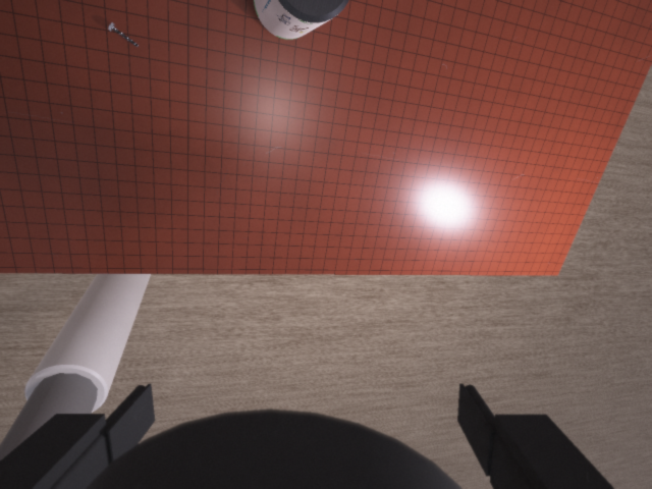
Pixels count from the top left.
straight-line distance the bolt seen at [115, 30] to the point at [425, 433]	2.14m
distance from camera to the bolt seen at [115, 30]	0.33m
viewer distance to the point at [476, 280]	1.56m
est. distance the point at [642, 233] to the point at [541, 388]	0.99m
